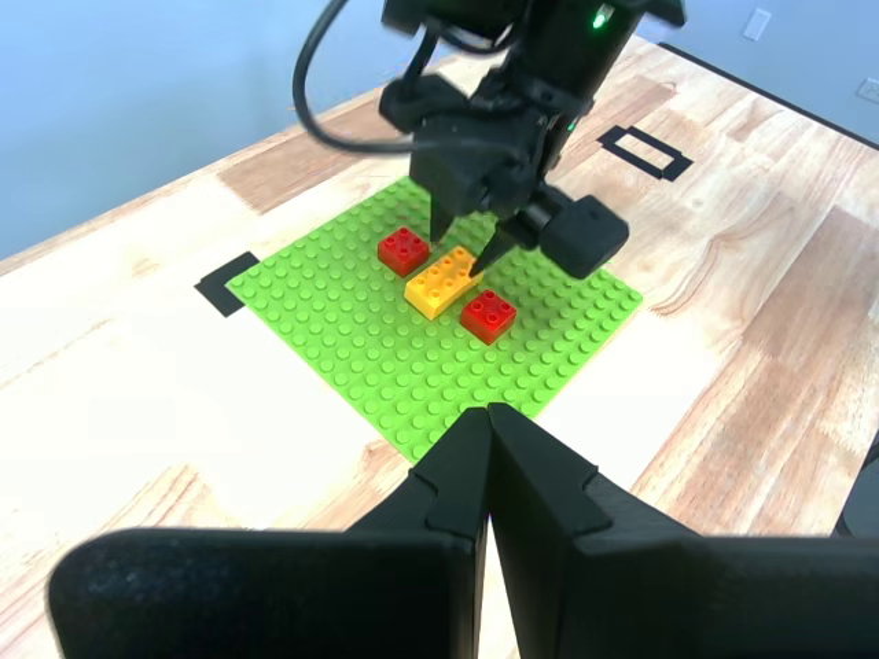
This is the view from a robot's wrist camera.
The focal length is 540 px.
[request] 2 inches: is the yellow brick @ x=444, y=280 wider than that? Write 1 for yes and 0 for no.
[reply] 0
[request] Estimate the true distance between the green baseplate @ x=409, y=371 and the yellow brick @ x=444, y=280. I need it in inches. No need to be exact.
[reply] 3 inches
